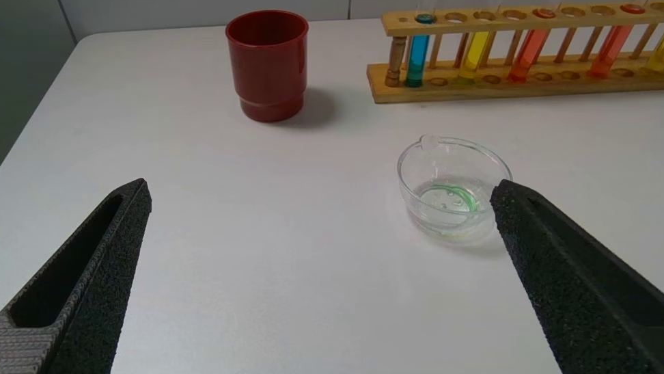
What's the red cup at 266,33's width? That'd be about 7.3 centimeters.
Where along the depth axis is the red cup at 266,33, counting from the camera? Somewhere near 47.0 centimeters.
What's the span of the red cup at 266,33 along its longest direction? 11.5 centimeters, roughly.
